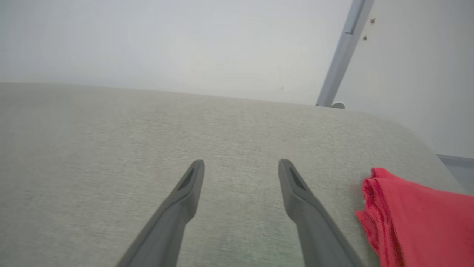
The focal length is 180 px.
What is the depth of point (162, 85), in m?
0.52
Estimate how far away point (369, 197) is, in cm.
16.6
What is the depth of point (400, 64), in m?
0.45
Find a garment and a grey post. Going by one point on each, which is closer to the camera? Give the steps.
Garment: at (414, 218), depth ≈ 14.1 cm
Grey post: at (342, 52), depth ≈ 44.1 cm
Compare the depths: 14.1 < 44.1
Answer: garment
